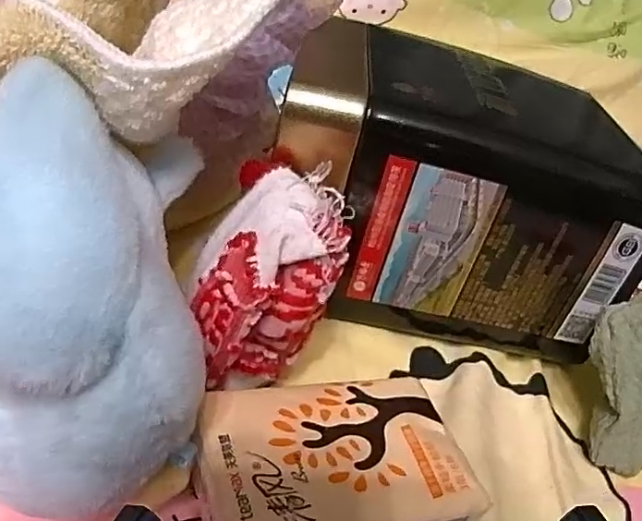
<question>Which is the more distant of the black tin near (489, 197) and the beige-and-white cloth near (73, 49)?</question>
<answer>The black tin lies farther out.</answer>
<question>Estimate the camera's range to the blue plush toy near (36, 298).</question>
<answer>Around 9.4 centimeters.</answer>
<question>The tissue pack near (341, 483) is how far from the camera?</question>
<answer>The tissue pack near (341, 483) sits about 13.1 centimeters away.</answer>
